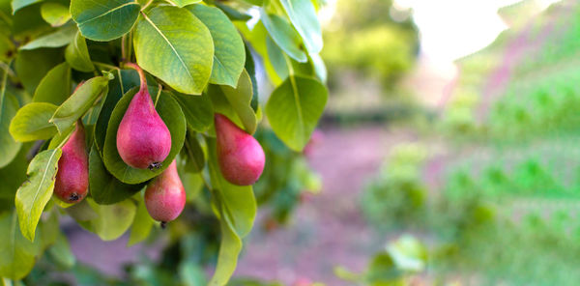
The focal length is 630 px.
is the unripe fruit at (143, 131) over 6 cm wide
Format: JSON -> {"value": false}
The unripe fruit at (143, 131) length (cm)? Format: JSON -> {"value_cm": 6.7}
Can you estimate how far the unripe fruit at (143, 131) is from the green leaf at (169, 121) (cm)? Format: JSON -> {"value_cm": 3.5}
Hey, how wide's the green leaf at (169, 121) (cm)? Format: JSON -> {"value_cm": 5.3}
